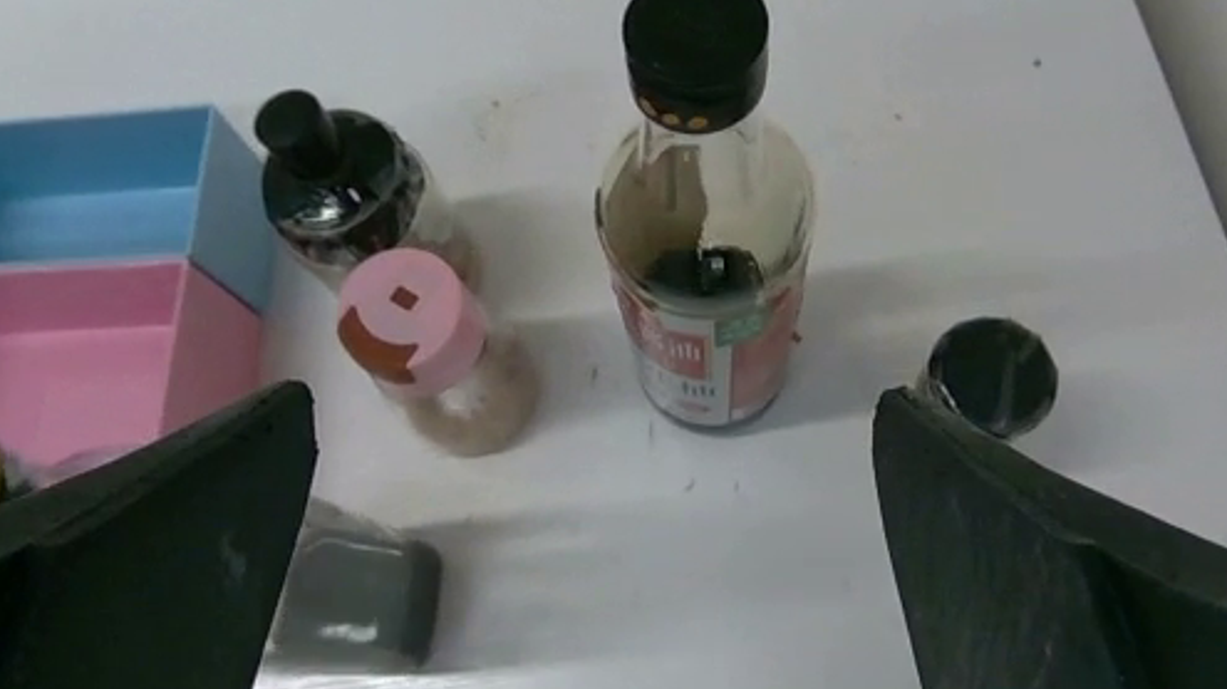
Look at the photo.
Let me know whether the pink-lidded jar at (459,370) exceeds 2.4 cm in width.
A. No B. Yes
B
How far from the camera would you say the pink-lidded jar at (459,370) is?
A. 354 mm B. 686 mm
A
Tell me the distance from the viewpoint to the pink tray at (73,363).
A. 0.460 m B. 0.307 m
A
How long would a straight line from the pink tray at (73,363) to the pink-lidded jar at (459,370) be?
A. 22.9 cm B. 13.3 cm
A
